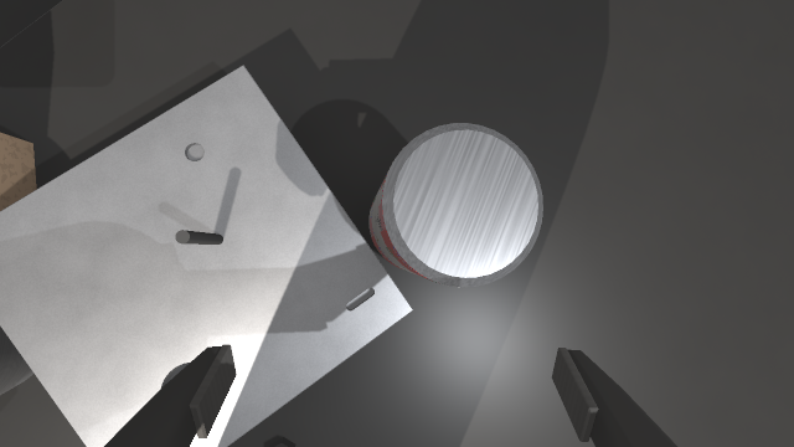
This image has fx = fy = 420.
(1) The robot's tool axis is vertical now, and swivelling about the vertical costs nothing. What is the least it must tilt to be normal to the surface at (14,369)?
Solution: 85°
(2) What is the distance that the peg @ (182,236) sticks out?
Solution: 4 centimetres
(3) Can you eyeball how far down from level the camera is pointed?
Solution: 83°
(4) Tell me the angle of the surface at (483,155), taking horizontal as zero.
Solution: 0°
